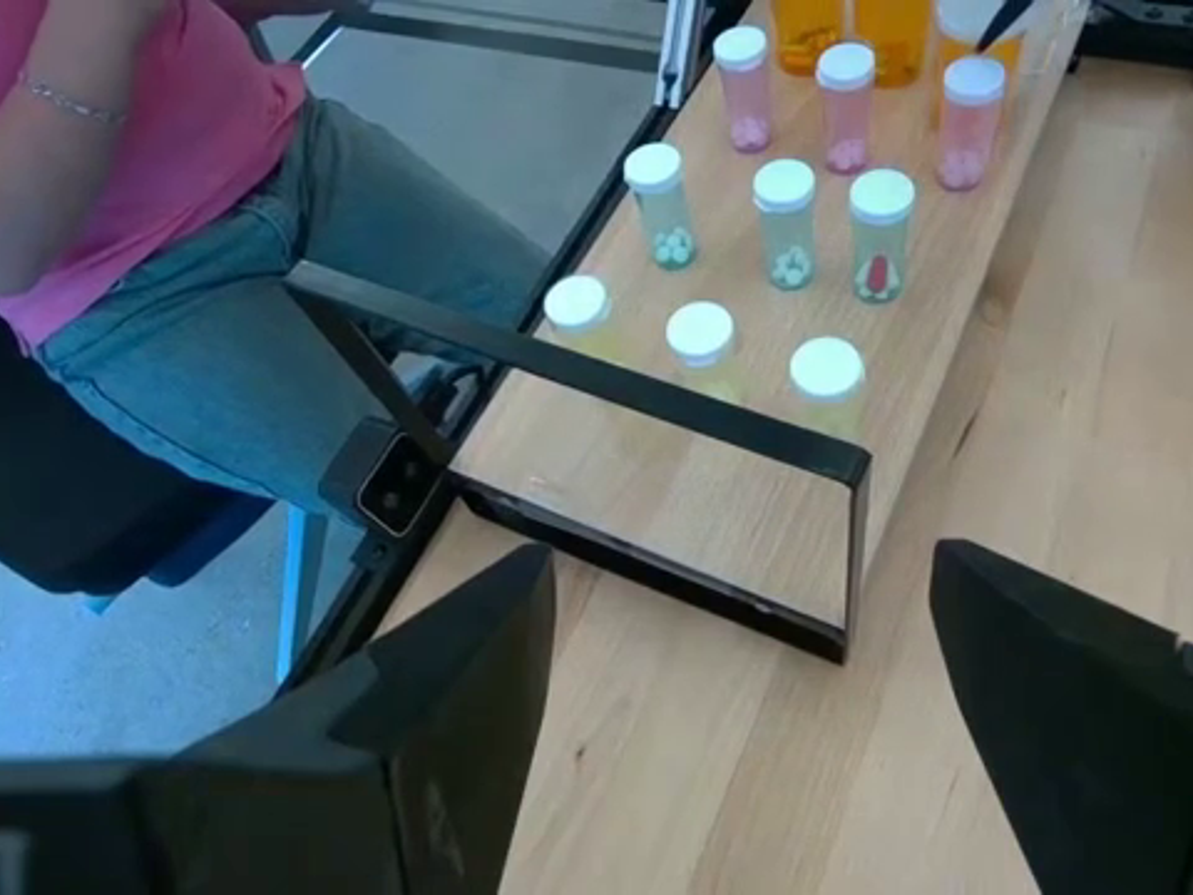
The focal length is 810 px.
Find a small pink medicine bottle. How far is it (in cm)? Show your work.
Position in the image: (975, 75)
Edge pixels: (965, 191), (976, 57)
Size in pixels = sqrt((976 - 965)^2 + (191 - 57)^2) = 134 px
Real size: about 6.4 cm
Depth = focal length * real size / size in pixels = 810 * 6.4 / 134 = 38.7 cm
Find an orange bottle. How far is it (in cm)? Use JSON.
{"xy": [893, 41], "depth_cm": 43.4}
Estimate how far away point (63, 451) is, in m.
0.779
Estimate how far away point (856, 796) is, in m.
0.328
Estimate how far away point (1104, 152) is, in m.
0.467
